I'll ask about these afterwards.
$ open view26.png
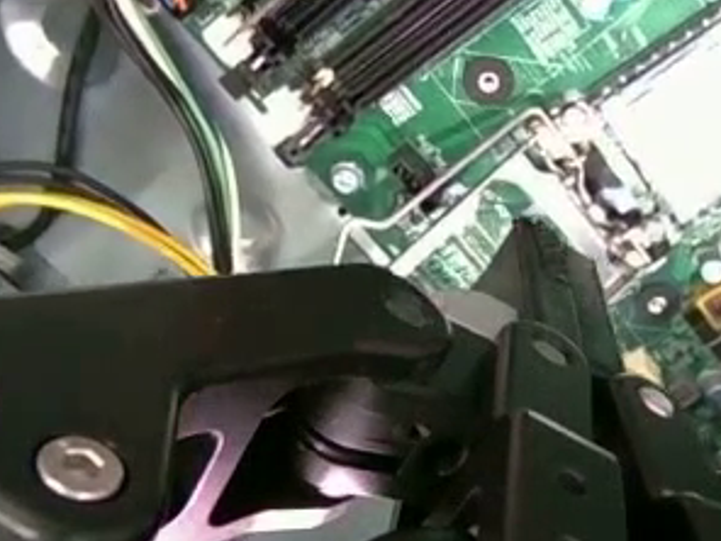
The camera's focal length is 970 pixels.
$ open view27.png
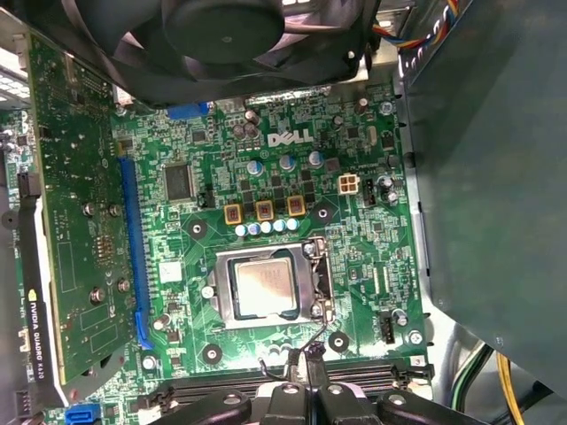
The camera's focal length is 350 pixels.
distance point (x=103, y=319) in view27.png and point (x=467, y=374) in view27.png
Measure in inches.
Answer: roughly 7.5 inches
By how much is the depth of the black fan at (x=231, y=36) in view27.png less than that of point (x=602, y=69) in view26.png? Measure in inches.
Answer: 4.5 inches
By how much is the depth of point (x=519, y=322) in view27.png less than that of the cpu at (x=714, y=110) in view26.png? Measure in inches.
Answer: 4.0 inches
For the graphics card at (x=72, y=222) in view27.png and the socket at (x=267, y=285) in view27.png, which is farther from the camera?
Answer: the socket
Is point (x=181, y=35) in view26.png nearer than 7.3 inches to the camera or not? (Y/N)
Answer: N
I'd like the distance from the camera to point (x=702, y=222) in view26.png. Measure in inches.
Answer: roughly 9.3 inches
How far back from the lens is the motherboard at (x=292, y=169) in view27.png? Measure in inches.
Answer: roughly 8.1 inches
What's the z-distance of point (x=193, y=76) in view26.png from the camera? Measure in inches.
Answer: roughly 9.6 inches
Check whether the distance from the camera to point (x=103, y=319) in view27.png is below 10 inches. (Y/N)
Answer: Y
